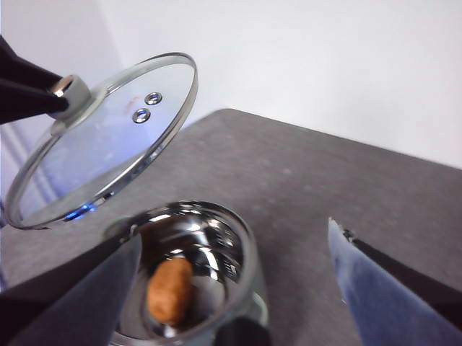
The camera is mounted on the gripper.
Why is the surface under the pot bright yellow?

It isn't; it's dark grey.

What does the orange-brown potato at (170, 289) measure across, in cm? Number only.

6.2

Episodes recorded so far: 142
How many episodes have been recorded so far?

142 episodes

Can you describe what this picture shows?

A dark arm at the left holds a clear lid by its knob above a shiny metal pot with an orange-brown object inside, on a dark grey surface.

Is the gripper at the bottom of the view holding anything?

No, nothing

